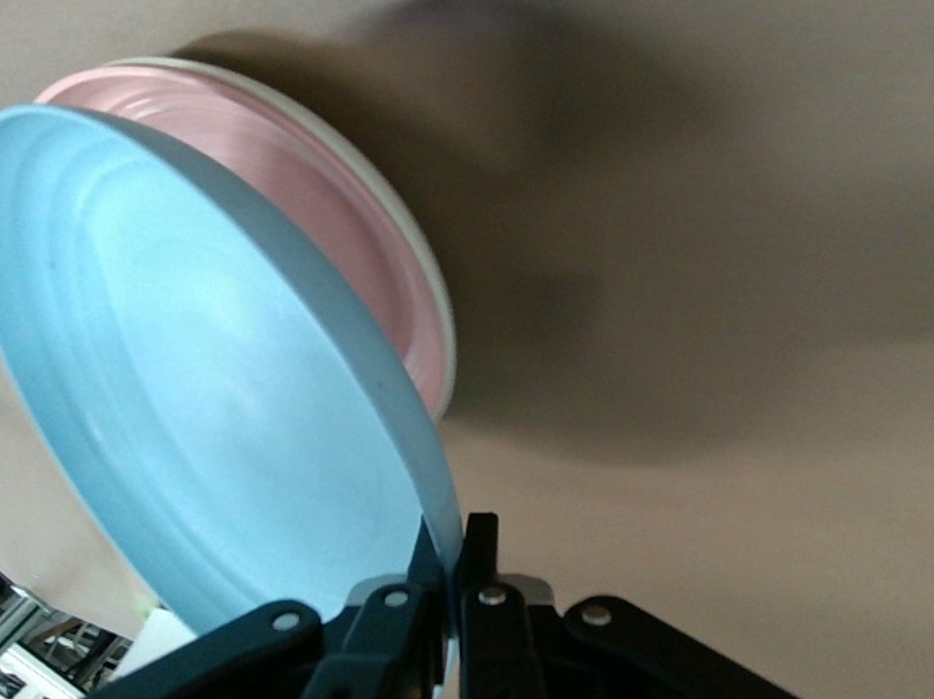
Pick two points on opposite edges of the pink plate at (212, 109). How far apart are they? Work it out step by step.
True size ≈ 13.9 cm
Edges: (122, 64), (452, 327)
Size in pixels = √((452 − 122)² + (327 − 64)²) = 422 px
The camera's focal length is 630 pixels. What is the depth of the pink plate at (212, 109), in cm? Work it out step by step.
Distance = focal length × true size / size in pixels = 630 × 13.9 / 422 = 20.8 cm
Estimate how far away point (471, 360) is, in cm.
27.8
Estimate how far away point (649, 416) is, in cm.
26.1
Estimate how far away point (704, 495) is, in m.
0.275
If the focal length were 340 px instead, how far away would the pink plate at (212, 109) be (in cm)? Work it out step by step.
Distance = focal length × true size / size in pixels = 340 × 13.9 / 422 = 11.2 cm
